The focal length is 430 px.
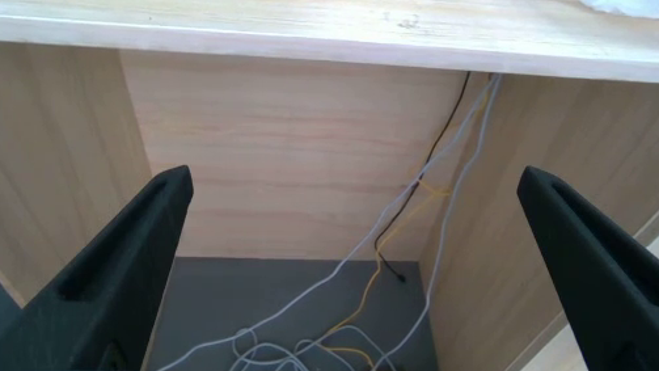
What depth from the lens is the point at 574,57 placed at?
1.007 feet

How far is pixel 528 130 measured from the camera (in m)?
0.757

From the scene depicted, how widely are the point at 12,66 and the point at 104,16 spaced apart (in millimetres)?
355

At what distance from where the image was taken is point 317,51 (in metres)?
0.294

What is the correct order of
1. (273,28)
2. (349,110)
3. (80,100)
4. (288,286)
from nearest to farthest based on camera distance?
(273,28) < (80,100) < (349,110) < (288,286)

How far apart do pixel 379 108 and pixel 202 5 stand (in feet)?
2.123

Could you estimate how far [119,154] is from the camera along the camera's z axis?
846 millimetres

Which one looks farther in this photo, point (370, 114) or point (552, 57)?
point (370, 114)

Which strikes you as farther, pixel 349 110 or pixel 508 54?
pixel 349 110

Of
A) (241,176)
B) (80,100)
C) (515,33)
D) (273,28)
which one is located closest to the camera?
(273,28)

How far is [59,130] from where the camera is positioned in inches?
25.25

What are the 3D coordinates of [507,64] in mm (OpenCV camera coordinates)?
(125, -85, 307)

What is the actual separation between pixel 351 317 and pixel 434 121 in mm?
572

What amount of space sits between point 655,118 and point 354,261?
0.894 m

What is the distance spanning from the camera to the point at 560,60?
0.308 meters

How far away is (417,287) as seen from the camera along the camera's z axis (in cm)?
124.8

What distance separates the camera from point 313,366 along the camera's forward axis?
1088 mm

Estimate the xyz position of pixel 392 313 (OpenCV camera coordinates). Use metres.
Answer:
(0.172, 0.355, 1.192)

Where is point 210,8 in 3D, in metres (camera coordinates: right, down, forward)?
(-0.085, -0.126, 0.311)

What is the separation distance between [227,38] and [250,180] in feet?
2.598

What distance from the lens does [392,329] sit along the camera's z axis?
1165 millimetres

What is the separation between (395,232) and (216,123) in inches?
22.38

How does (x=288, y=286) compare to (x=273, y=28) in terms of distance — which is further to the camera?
(x=288, y=286)
